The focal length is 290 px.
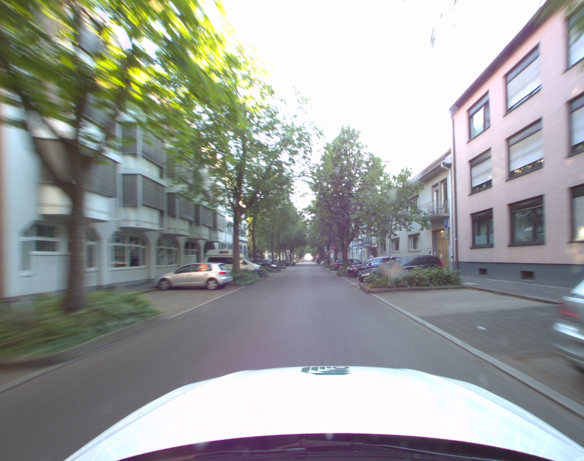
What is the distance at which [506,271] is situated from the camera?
1272 centimetres

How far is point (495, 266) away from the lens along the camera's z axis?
536 inches

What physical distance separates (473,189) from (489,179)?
1.56 metres

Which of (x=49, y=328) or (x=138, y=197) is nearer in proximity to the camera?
(x=49, y=328)

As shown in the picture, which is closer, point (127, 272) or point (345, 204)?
point (127, 272)

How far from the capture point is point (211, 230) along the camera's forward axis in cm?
3148

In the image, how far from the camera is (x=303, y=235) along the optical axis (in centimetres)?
7201

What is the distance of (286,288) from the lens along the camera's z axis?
15.7m

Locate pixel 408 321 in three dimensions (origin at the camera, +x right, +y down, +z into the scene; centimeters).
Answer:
(286, 219, 675)

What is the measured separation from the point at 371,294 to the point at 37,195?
1381cm

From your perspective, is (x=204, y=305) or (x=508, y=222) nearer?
(x=204, y=305)

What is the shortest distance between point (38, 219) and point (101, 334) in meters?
9.38

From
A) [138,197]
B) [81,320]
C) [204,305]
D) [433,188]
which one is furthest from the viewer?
[433,188]

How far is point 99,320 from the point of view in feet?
20.0

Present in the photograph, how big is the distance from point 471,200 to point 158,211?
63.0 ft

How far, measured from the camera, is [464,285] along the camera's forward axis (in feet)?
40.0

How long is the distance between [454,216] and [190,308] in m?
15.9

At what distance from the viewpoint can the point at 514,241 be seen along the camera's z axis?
12478 mm

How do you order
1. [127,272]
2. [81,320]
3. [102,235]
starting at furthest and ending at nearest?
[127,272], [102,235], [81,320]

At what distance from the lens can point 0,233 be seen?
1142cm

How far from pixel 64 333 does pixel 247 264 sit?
19064 millimetres

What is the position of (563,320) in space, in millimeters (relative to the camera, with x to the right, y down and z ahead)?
(3287, 1068, 3163)

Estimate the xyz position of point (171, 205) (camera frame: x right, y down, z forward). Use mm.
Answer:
(-8255, -1601, 21754)
